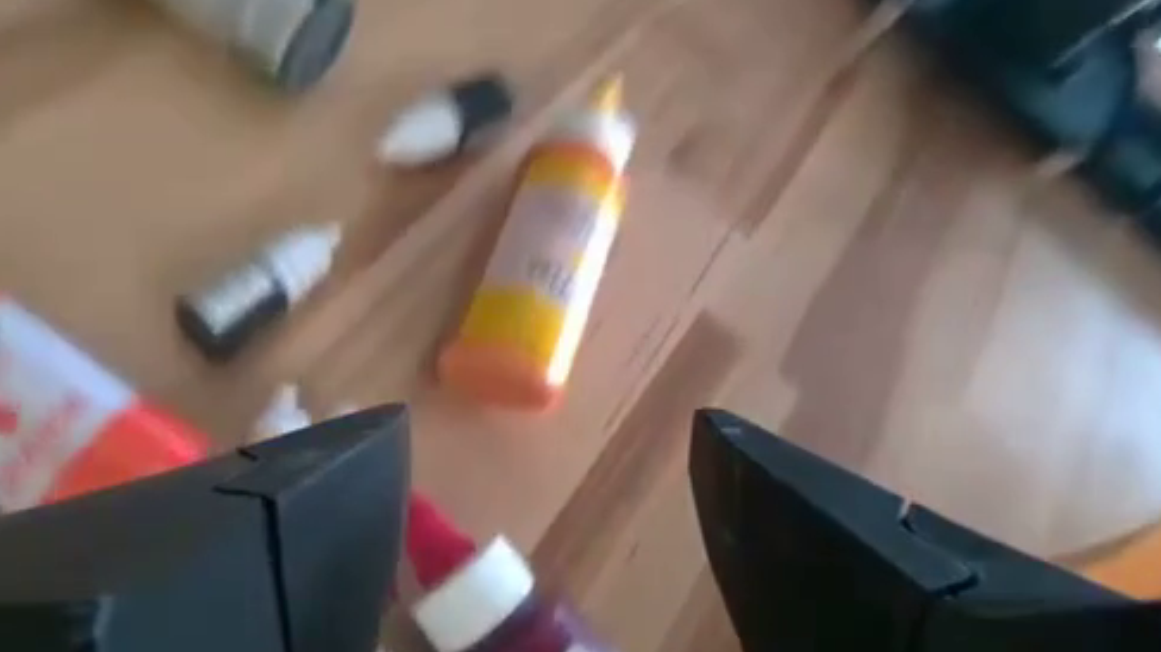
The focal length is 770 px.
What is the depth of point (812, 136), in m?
0.316
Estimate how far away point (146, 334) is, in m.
0.196
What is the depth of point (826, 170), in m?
0.311
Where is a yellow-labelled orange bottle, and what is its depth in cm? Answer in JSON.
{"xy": [507, 355], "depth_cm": 19.4}
